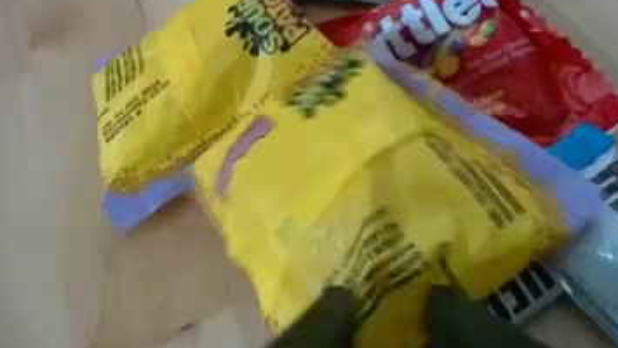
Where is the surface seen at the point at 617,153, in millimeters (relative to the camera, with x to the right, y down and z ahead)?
(64, -4, 113)

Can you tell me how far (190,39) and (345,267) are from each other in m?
0.093

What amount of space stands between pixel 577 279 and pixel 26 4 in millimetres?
230

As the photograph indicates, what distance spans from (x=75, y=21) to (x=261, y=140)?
0.135 meters

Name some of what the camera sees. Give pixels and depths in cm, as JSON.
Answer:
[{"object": "top yellow packet", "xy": [352, 188], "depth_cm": 10.5}]

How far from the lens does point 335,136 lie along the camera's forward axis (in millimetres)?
115

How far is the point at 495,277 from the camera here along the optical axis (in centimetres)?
9.9

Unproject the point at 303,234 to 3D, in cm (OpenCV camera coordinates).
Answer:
(-0.1, 1.2, 10.7)

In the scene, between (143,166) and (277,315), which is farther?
(143,166)

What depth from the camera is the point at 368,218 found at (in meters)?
0.102

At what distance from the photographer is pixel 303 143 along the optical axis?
11.8 centimetres

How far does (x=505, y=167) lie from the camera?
106 mm

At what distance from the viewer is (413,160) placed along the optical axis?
0.105m

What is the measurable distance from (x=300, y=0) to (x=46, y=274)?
0.383ft

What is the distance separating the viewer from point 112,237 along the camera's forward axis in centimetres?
16.2

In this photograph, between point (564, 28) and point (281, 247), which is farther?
point (564, 28)

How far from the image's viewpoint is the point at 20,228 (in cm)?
17.3
